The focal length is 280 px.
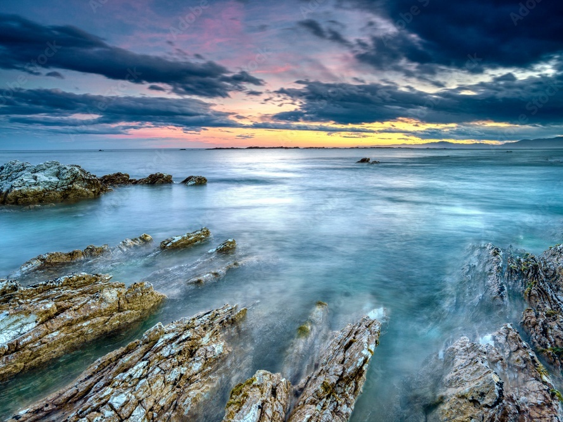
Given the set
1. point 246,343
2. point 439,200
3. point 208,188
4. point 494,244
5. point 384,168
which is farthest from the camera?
point 384,168

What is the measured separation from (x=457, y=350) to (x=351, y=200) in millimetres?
19037

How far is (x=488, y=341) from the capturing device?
241 inches

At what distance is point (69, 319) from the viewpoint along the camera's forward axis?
19.8 feet

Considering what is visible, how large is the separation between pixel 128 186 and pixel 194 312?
26966mm

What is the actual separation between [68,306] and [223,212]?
13219 millimetres

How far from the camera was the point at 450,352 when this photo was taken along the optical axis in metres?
5.92

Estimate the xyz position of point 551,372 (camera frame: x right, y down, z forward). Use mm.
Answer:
(4914, 2950, 5307)

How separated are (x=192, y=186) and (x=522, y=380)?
30414 millimetres

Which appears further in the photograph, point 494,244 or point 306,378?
point 494,244

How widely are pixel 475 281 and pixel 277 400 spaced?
7721 mm

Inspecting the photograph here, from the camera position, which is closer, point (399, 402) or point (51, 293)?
point (399, 402)

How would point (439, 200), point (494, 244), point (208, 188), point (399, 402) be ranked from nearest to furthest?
point (399, 402) → point (494, 244) → point (439, 200) → point (208, 188)

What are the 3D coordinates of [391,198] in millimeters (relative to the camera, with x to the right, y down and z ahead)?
(9760, -1130, 25326)

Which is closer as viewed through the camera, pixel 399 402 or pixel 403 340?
pixel 399 402

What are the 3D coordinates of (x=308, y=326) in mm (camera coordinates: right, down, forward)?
(665, 2876, 7012)

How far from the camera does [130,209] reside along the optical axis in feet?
62.9

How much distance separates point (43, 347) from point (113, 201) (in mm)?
18342

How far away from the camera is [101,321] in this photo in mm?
6412

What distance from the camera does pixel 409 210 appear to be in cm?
2009

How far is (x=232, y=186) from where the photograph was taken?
110 feet

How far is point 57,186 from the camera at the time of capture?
2052 centimetres

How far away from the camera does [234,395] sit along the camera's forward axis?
4458 millimetres
